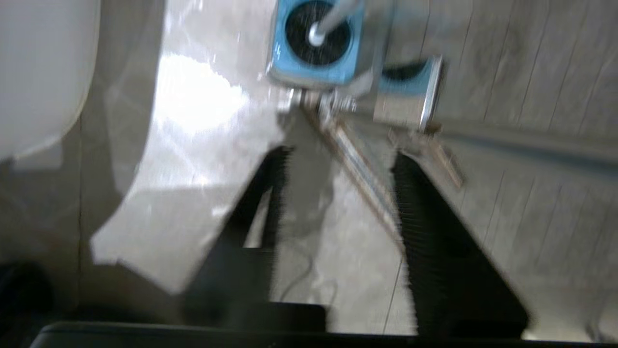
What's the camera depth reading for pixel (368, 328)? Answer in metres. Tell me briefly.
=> About 0.650 m.
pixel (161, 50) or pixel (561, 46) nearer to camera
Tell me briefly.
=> Should be pixel (161, 50).
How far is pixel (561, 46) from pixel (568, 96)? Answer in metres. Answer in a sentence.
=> The distance is about 0.106 m.
